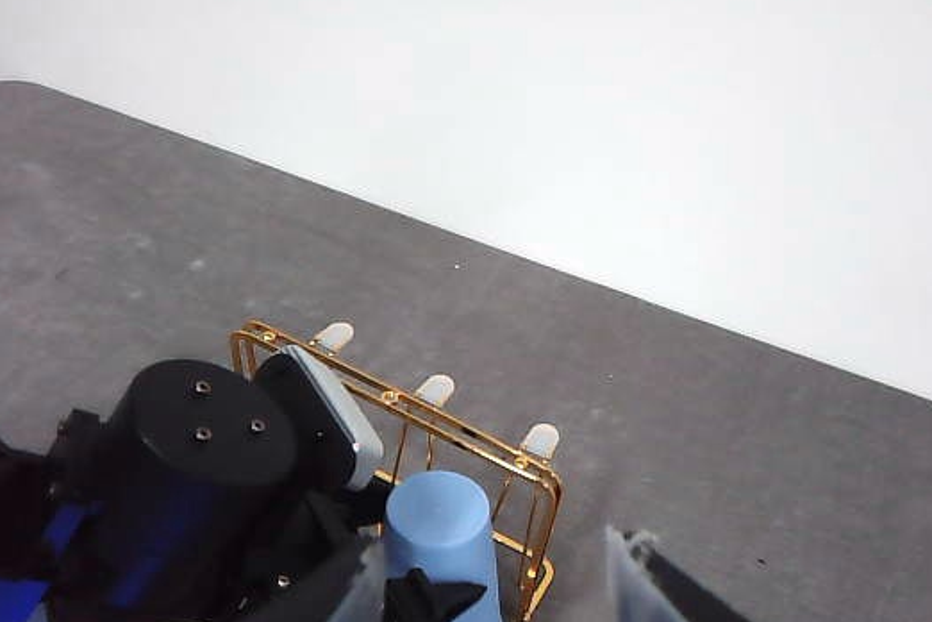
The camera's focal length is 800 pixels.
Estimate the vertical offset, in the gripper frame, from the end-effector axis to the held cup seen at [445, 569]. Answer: Move the gripper 11.2 centimeters down.
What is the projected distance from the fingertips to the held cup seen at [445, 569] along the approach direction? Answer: Estimated 17.7 centimeters.
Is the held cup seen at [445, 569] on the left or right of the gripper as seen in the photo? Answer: Easy: left.
